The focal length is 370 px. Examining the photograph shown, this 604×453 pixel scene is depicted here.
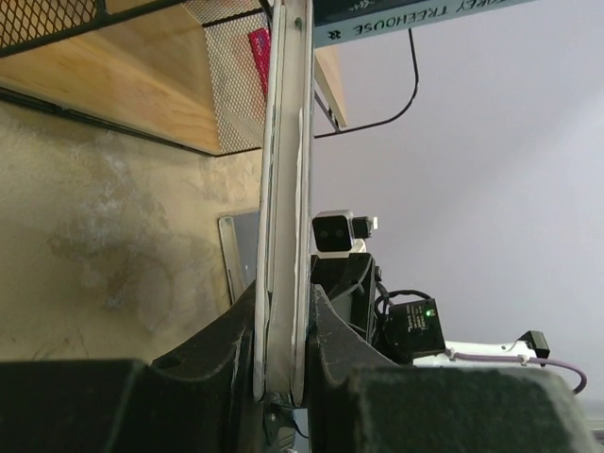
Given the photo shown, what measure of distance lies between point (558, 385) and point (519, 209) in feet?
2.79

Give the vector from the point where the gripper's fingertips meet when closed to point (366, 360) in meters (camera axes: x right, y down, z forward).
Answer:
(0.020, 0.003, -0.073)

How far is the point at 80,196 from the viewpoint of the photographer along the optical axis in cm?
24.0

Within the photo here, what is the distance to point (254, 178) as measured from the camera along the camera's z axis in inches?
23.56

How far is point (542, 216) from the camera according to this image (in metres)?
0.76

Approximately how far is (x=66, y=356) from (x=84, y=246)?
0.222 ft

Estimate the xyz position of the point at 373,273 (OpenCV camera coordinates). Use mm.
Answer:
(64, 43, 361)

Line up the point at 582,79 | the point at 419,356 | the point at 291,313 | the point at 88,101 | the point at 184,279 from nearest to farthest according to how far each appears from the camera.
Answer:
the point at 291,313 → the point at 88,101 → the point at 184,279 → the point at 419,356 → the point at 582,79

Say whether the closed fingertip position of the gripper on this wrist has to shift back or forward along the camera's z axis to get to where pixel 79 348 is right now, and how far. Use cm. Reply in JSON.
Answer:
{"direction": "forward", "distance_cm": 7.4}

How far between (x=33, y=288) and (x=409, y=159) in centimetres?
73.3

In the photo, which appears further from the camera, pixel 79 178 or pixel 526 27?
pixel 526 27

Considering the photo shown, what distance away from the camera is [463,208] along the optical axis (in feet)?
2.58

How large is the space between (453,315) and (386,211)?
0.889 feet

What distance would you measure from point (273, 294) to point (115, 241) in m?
0.21

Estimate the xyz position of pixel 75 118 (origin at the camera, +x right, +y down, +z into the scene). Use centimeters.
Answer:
(-15.6, -7.5, 24.4)

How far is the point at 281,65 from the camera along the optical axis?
0.11m

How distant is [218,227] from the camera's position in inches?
17.35

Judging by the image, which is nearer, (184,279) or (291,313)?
(291,313)

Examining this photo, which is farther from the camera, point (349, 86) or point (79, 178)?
point (349, 86)

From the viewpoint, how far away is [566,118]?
29.17 inches

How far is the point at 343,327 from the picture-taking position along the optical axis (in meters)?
0.10

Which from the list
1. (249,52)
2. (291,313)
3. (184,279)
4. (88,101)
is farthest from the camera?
(249,52)

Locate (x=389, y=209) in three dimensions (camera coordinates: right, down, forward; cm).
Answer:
(18.0, -4.3, 81.5)

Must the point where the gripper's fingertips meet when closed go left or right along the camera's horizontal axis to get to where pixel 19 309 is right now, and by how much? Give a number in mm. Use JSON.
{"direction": "left", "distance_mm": 142}

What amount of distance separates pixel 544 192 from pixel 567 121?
14.9 centimetres

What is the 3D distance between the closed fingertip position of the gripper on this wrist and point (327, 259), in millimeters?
235

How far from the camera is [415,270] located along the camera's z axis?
2.666 feet
